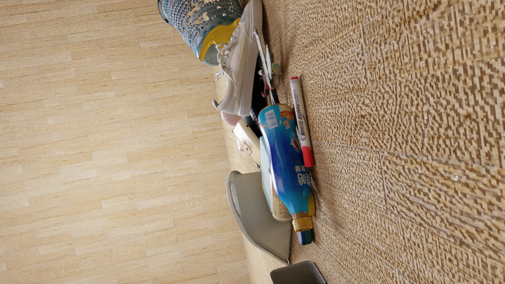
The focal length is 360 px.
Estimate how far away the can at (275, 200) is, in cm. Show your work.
Edges: (270, 176), (291, 220)
True size parallel to the image plane ≈ 9.5 cm
Apparent size = √((291 - 270)² + (220 - 176)²) = 49 px
Depth = focal length × true size / apparent size = 360 × 9.5 / 49 = 69.8 cm
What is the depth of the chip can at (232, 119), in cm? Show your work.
Edges: (227, 80), (240, 150)
True size parallel to the image plane ≈ 21.9 cm
Apparent size = √((240 - 227)² + (150 - 80)²) = 71 px
Depth = focal length × true size / apparent size = 360 × 21.9 / 71 = 111.0 cm
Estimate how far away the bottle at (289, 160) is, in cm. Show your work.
Edges: (272, 104), (305, 230)
True size parallel to the image plane ≈ 22.1 cm
Apparent size = √((305 - 272)² + (230 - 104)²) = 130 px
Depth = focal length × true size / apparent size = 360 × 22.1 / 130 = 61.2 cm
